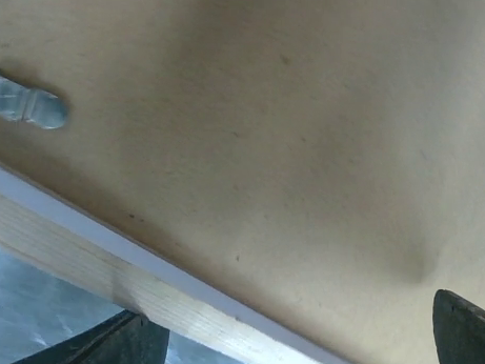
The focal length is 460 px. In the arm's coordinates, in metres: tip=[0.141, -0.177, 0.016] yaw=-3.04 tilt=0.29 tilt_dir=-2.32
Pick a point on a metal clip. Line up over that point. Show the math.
Metal clip: pixel (20, 103)
Going straight down, the gripper lands at: (295, 293)
Gap right in the image ≈ -0.059 m
Gap up in the image ≈ 0.071 m
Image right, in the arm's axes = (cos(yaw), sin(yaw)) = (cos(-3.04), sin(-3.04)) = (-0.995, -0.101)
Image up, in the arm's axes = (-sin(yaw), cos(yaw)) = (0.101, -0.995)
Move = gap right · image right + gap up · image up = -0.059 · (-0.995, -0.101) + 0.071 · (0.101, -0.995) = (0.066, -0.065) m
Goal = tip + move = (0.141, -0.177) + (0.066, -0.065) = (0.207, -0.242) m
Distance to move = √(0.066² + (-0.065)²) = 0.093 m
Lined up to begin with (within 0.02 m)? 0.093 ≥ 0.02, so no
